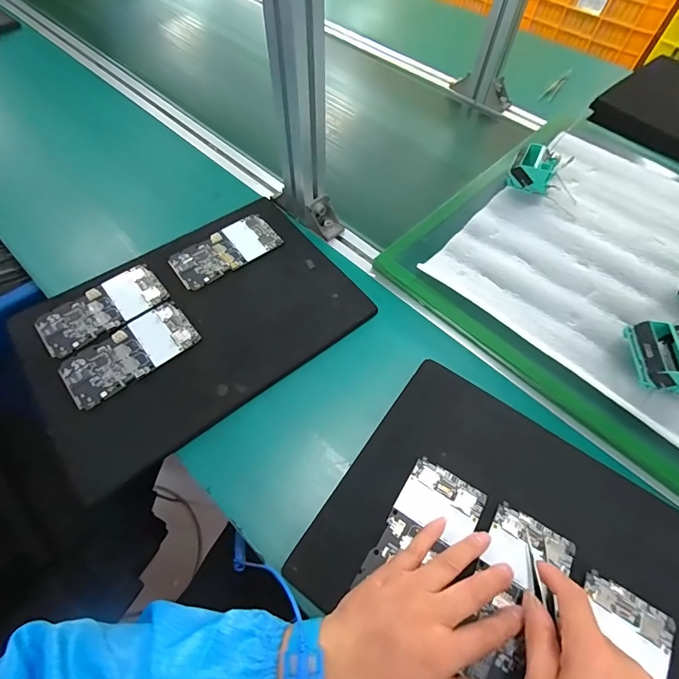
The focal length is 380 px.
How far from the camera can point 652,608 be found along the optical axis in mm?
301

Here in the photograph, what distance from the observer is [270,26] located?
33.8cm

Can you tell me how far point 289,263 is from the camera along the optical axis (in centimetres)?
46.8

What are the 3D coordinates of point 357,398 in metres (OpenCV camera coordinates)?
(0.022, 0.071, 0.456)

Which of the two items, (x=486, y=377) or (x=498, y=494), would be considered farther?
(x=486, y=377)

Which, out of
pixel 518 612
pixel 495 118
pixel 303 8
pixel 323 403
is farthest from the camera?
pixel 495 118

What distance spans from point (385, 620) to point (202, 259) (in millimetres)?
420

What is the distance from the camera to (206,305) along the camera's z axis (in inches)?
17.34

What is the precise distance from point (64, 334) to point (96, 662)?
30.7 centimetres

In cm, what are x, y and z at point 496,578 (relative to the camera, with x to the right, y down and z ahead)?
(12.2, 18.5, 29.1)

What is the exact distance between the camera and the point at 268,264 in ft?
1.54

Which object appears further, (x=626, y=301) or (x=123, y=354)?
(x=626, y=301)

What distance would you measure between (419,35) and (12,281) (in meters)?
2.00

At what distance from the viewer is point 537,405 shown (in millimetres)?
404

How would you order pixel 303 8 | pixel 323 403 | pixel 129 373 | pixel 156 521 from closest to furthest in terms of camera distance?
pixel 303 8 → pixel 129 373 → pixel 323 403 → pixel 156 521

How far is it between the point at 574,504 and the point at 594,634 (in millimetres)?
128

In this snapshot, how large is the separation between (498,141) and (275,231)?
501mm

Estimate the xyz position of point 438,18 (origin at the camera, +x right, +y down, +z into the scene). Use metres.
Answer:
(0.438, -1.422, 1.662)

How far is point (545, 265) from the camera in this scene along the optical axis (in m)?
0.47

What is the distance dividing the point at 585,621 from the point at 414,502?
0.14 m

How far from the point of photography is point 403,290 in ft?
1.52

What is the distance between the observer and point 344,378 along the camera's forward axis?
446 mm

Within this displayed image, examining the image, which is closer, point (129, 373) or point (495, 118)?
point (129, 373)
